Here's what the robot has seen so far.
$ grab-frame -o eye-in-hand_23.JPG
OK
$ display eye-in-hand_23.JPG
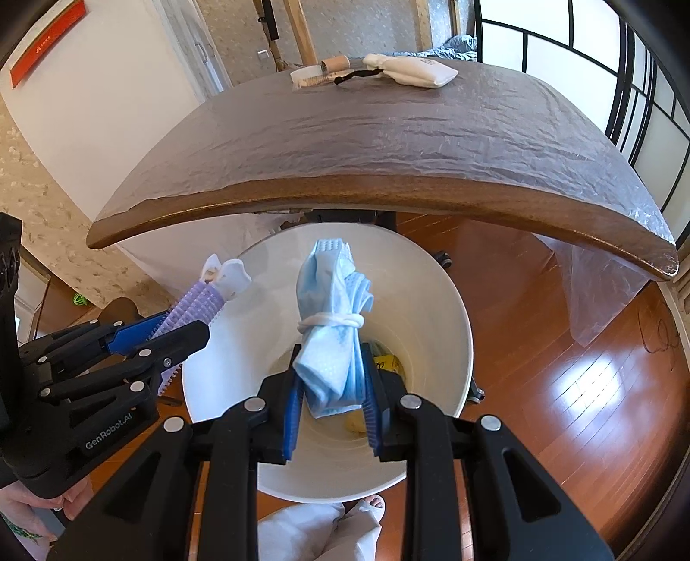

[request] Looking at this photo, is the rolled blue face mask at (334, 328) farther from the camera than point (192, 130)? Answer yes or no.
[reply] No
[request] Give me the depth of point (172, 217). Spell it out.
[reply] One hundred ninety-one millimetres
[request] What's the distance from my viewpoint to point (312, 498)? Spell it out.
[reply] One hundred fifty-three millimetres
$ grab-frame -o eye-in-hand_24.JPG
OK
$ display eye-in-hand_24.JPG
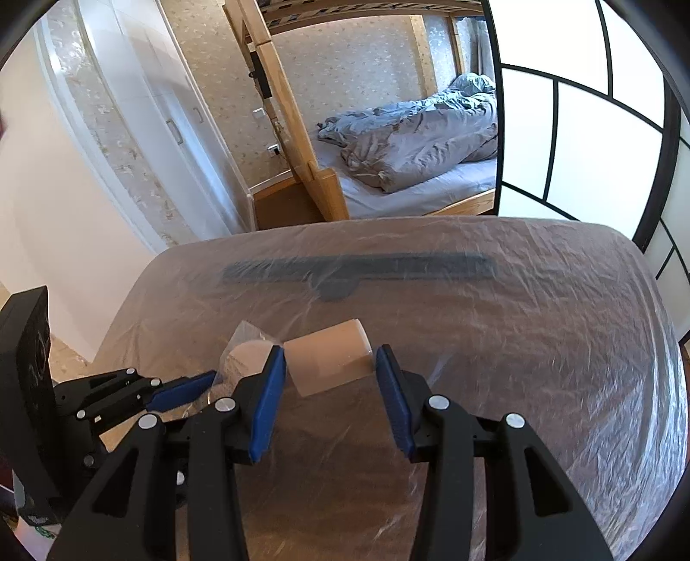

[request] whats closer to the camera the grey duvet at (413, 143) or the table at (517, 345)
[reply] The table
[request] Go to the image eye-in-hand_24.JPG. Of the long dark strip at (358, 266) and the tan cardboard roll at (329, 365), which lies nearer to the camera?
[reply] The tan cardboard roll
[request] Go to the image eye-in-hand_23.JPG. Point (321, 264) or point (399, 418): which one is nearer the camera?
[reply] Point (399, 418)
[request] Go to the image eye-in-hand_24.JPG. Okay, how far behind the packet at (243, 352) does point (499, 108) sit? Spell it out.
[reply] Five hundred twenty-three millimetres
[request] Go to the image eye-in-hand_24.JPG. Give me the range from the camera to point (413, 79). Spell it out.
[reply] One thousand nine hundred twenty-nine millimetres
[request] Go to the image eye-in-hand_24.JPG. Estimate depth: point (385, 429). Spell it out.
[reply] One hundred forty millimetres
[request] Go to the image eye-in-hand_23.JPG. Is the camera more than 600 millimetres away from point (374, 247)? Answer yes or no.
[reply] No
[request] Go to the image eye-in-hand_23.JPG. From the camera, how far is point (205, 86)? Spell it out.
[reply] Six hundred eleven millimetres
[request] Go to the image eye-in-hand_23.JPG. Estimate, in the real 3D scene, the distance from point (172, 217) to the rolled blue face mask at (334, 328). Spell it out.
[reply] One hundred eighty-two millimetres
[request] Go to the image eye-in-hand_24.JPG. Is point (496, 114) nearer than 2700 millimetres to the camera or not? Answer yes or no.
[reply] Yes
